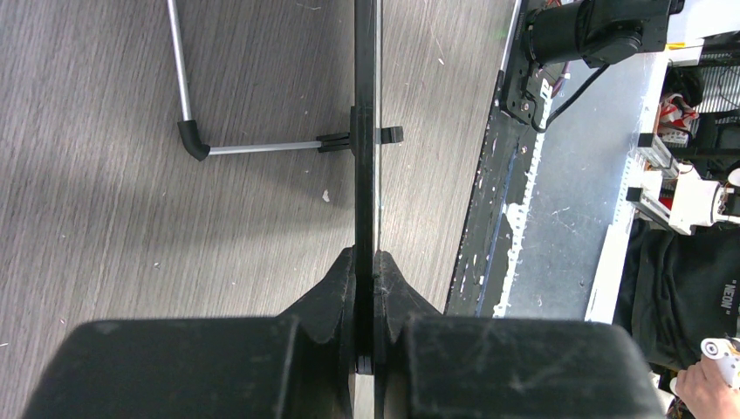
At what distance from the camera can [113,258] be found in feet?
0.723

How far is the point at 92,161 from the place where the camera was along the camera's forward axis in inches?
8.18

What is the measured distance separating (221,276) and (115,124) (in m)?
0.115

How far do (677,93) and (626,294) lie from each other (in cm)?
305.6

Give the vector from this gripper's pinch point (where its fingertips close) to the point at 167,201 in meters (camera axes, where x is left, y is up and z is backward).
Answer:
(0.124, 0.025, -0.085)

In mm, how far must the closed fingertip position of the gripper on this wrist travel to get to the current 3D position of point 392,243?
217

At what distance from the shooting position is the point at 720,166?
252.9 centimetres

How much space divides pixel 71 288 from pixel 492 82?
1.398 ft

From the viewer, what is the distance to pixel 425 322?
0.034 m

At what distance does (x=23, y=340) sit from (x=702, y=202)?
1.202 metres

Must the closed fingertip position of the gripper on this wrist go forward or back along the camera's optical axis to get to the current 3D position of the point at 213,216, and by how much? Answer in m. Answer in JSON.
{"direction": "forward", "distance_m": 0.104}

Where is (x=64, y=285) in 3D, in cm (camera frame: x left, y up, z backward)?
(17.0, -4.1, -20.7)

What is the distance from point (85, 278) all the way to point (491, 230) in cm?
40.6

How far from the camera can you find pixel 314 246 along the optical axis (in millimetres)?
308

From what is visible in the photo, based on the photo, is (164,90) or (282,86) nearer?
(164,90)

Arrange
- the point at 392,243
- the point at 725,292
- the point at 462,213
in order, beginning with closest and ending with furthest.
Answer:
1. the point at 392,243
2. the point at 462,213
3. the point at 725,292

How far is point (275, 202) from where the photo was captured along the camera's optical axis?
28.1 centimetres

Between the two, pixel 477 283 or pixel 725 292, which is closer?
pixel 477 283

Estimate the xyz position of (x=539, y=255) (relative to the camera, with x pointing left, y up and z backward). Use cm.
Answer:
(-25.2, -6.4, -55.7)

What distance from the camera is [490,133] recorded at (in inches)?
17.40

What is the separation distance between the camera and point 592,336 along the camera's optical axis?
33mm

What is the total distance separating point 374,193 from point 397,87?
25.6 centimetres

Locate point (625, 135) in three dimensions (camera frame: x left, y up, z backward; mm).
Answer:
(-494, 147, -722)

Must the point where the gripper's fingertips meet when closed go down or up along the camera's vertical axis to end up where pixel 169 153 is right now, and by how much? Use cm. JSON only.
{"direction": "up", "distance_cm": 5.4}

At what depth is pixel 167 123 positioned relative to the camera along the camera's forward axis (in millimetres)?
229

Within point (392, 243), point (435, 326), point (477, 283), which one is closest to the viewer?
point (435, 326)

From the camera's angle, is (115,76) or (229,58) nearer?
(115,76)
